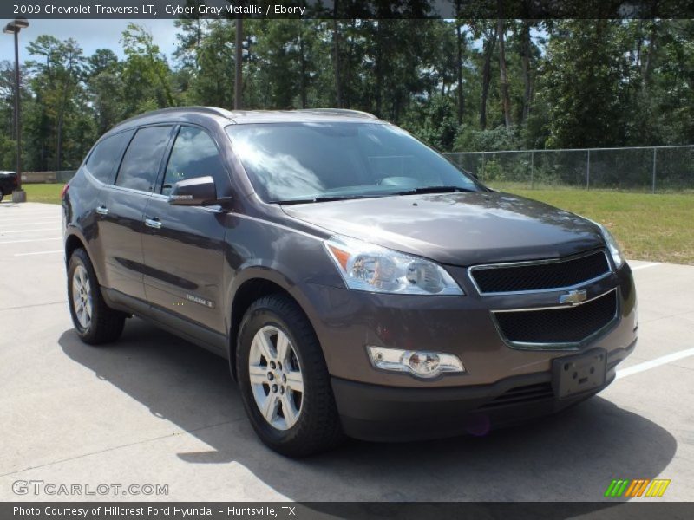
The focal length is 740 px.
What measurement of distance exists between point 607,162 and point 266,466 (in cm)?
2676

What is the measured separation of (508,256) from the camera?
343cm

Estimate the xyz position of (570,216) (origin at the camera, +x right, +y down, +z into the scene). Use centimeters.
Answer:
(128, -25, 422)

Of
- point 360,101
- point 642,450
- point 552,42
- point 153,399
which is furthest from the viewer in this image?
point 360,101

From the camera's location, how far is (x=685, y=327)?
6.44 meters

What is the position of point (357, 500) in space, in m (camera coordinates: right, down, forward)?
(0.05, 1.09, 3.33)

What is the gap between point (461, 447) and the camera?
3.90 meters

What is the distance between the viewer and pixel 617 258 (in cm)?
408

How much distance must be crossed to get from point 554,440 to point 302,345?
1.51 meters

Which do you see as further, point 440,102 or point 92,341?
point 440,102

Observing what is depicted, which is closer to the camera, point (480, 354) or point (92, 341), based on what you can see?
point (480, 354)

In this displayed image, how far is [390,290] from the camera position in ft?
10.9

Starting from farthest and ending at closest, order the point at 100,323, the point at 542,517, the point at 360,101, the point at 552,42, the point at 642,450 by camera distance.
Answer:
the point at 360,101
the point at 552,42
the point at 100,323
the point at 642,450
the point at 542,517

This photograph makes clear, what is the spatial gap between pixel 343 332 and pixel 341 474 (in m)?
0.77

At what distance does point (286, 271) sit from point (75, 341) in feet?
11.4

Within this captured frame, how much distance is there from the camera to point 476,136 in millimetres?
42719

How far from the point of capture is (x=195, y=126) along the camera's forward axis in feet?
16.4

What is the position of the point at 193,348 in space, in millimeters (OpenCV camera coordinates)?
(-1275, 740, 6129)

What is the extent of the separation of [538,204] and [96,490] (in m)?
2.95

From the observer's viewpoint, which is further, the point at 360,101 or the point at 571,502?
the point at 360,101

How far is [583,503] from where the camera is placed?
3.26 meters

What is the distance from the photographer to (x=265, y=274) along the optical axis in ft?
12.4

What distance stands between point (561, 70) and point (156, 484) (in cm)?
3557
